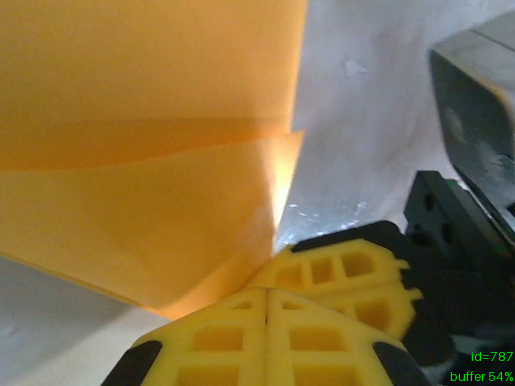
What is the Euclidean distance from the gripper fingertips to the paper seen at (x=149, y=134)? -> 5.5 centimeters
